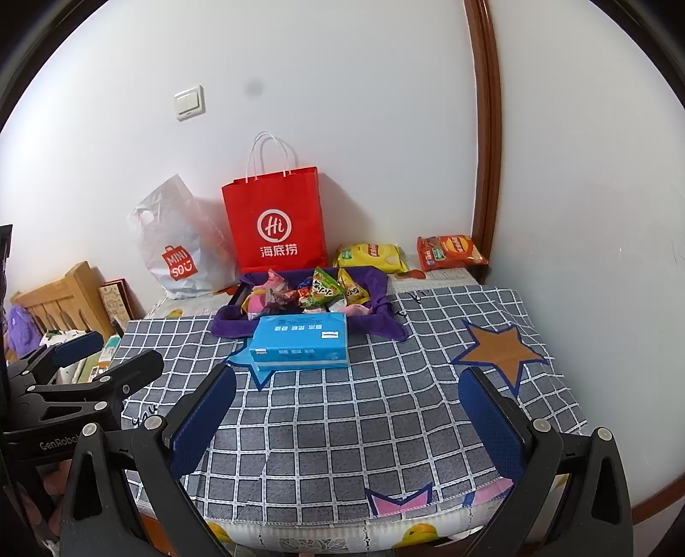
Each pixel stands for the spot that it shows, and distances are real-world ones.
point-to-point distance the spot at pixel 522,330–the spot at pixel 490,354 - 13.4 centimetres
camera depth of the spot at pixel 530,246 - 52.2 centimetres
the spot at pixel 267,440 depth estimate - 30.3 centimetres
